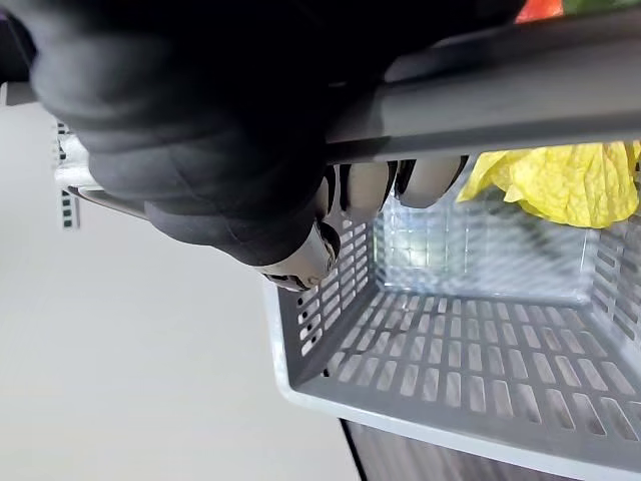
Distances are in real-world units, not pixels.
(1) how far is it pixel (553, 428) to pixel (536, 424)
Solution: 1.0cm
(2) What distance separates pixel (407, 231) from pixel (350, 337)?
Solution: 14.9cm
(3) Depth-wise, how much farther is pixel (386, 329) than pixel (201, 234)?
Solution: 24.1cm
